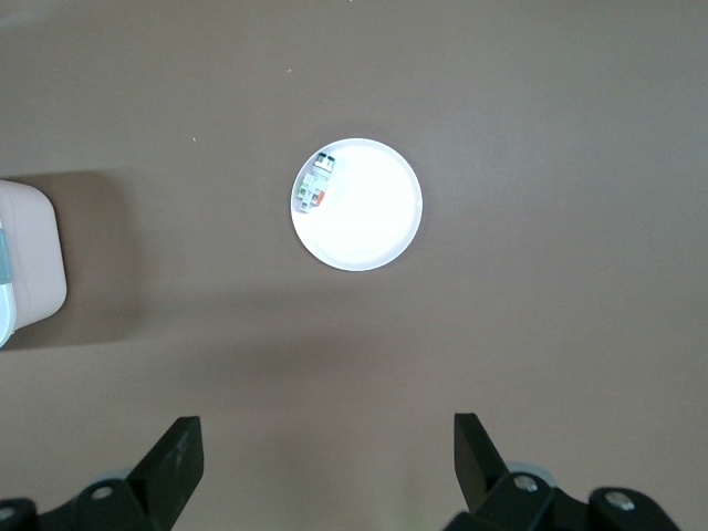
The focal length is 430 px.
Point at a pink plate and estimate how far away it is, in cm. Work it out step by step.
Location: (382, 227)
Endpoints: (309, 158), (403, 252)
Size in the image = √((403 - 309)² + (252 - 158)²) = 133 px
Physical size ≈ 18.6 cm
Depth = focal length · physical size / size in the image = 430 · 18.6 / 133 = 60.1 cm
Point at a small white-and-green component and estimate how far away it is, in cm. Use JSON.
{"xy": [316, 183], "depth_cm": 58.0}
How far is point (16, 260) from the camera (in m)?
0.521
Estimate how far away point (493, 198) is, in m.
0.610
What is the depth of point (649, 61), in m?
0.584
